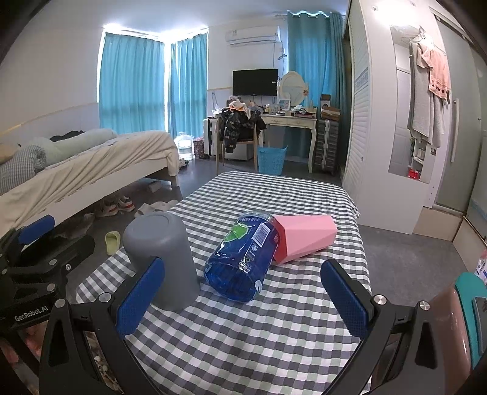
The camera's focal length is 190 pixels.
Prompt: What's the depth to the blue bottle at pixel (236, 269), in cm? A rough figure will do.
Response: Roughly 18 centimetres

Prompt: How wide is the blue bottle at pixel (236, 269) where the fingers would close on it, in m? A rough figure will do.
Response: Roughly 0.06 metres

